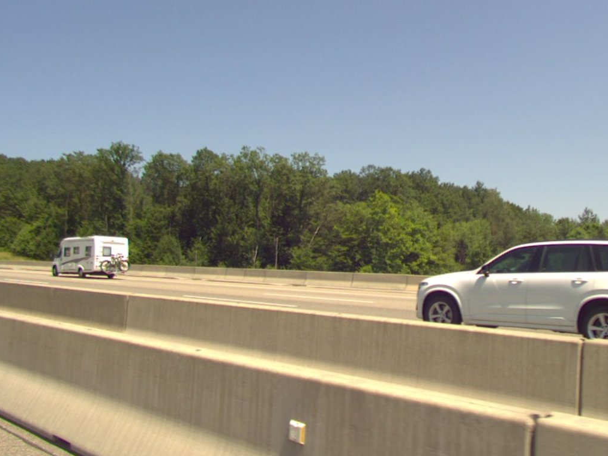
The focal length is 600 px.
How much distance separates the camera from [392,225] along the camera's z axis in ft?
225

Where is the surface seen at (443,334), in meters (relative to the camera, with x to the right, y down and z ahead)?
(2.62, 1.94, 11.07)

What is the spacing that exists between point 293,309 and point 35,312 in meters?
8.14

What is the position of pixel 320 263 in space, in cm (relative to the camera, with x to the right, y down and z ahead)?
(220, 455, 7810)

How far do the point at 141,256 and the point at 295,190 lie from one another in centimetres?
4445

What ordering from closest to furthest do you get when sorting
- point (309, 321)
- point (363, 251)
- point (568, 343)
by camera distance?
point (568, 343) < point (309, 321) < point (363, 251)

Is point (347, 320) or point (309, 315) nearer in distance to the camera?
point (347, 320)

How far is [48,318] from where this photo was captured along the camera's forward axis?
9682 millimetres

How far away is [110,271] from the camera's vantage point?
119ft

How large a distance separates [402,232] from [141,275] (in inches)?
1800

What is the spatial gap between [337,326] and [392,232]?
5579 centimetres

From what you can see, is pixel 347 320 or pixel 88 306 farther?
pixel 347 320

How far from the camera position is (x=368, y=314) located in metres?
15.5

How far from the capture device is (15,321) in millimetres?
10470

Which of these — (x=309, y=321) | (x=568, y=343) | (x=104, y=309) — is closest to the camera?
(x=104, y=309)

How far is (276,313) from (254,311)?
0.99m

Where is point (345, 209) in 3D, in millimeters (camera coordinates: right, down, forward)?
(5509, -2447, 78907)

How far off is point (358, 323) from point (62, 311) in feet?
19.7

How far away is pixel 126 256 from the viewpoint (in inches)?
1432

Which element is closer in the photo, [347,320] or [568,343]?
[568,343]

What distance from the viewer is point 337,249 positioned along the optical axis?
77.1m

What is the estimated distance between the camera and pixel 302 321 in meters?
13.2

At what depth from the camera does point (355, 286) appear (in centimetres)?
3089
